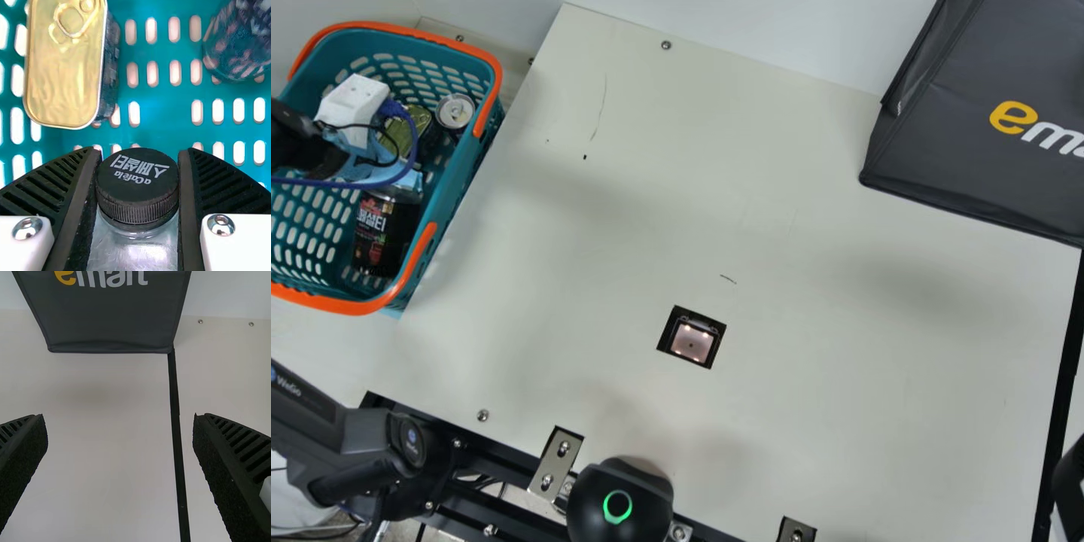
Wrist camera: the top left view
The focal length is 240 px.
At what distance from the camera does the coffee bottle at pixel 135,231 appear? No need to be exact.
Answer:
The camera sees the coffee bottle at pixel 135,231 at a depth of 4 inches.
At what distance from the camera does the point at 91,21 appear? No need to be exact.
Answer:
The camera sees the point at 91,21 at a depth of 6 inches.
At what distance from the camera does the point at 247,192 appear? No need to be exact.
Answer:
The camera sees the point at 247,192 at a depth of 3 inches.
At what distance from the camera does the point at 66,158 appear? No need to be exact.
Answer:
The camera sees the point at 66,158 at a depth of 5 inches.
At what distance from the camera does the point at 70,46 appear? No need to be exact.
Answer:
The camera sees the point at 70,46 at a depth of 7 inches.
At what distance from the camera does the point at 219,93 appear? No need to be exact.
Answer:
The camera sees the point at 219,93 at a depth of 8 inches.
Estimate depth: the point at 162,68. No need to be exact.
Answer:
The camera sees the point at 162,68 at a depth of 8 inches.
How far are the point at 66,158 and the point at 162,68 from each other? No need to be exact.
Answer:
The Euclidean distance from the point at 66,158 to the point at 162,68 measures 5 inches.
